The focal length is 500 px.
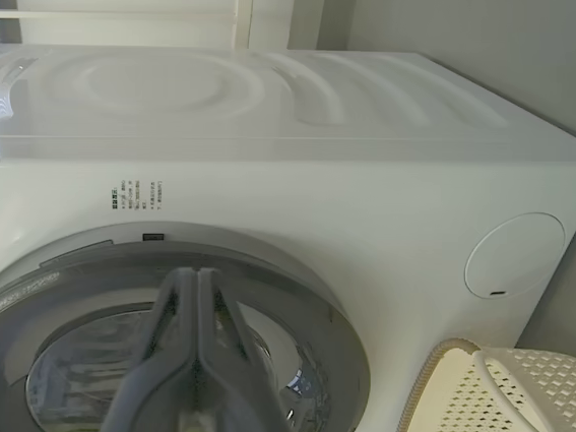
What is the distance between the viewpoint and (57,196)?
395 mm

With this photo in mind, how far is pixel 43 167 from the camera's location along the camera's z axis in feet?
1.23

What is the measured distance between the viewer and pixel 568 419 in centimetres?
43.9

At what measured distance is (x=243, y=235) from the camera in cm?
44.6

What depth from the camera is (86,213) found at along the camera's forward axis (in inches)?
16.00

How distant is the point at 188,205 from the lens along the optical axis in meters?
0.42

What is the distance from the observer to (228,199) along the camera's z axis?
425 millimetres

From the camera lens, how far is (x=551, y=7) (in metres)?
0.62
